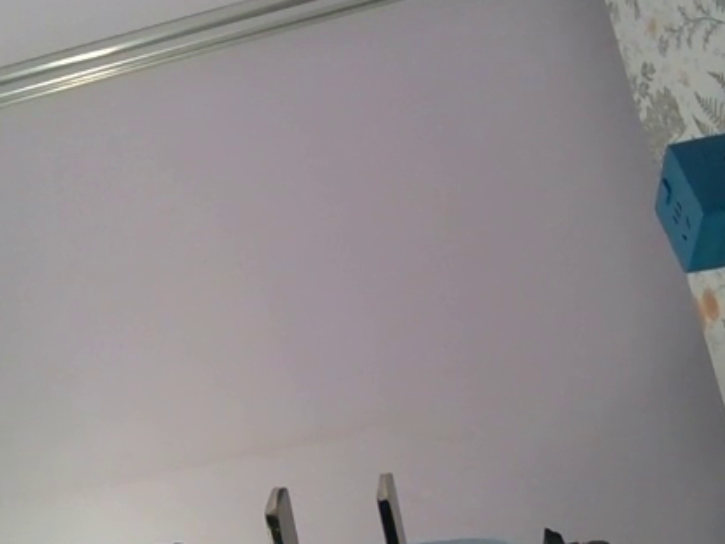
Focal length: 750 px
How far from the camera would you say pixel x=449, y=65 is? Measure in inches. 31.1 inches
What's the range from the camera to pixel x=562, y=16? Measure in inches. 31.1 inches
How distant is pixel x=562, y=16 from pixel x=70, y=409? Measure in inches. 25.7 inches
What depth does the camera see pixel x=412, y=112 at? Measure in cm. 78.5 centimeters
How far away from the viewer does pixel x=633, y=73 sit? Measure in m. 0.710 meters
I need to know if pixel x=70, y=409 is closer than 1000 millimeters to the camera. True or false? true
